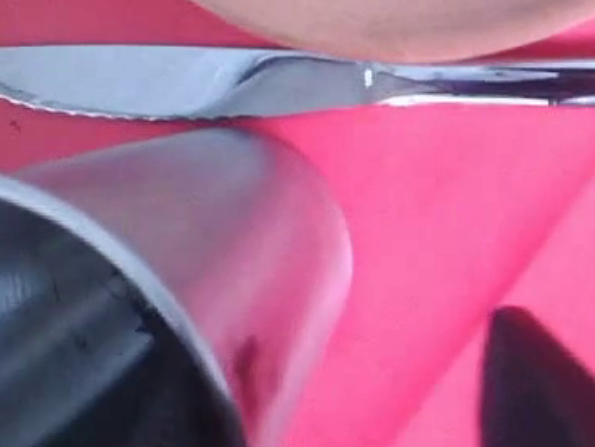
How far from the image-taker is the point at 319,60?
0.160m

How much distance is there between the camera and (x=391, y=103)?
0.159m

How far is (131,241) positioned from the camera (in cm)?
9.3

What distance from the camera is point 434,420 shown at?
178 mm

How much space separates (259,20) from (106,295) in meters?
0.072

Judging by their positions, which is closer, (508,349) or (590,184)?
(508,349)

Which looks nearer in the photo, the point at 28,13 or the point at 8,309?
the point at 8,309

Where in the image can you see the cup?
(82, 322)

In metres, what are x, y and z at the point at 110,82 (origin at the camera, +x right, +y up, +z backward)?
(-0.042, 0.032, -0.179)

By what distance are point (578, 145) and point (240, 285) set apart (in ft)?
0.253

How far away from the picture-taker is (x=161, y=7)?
17.0 centimetres

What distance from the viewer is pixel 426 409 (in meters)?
0.178

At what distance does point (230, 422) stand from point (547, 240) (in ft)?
0.279

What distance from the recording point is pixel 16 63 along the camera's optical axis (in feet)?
0.609

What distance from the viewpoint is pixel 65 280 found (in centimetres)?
17.3

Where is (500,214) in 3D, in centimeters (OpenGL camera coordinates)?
(4.1, 0.2, -15.9)

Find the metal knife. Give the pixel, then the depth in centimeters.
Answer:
[402, 82], 15.6 centimeters

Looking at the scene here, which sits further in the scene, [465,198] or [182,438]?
[465,198]
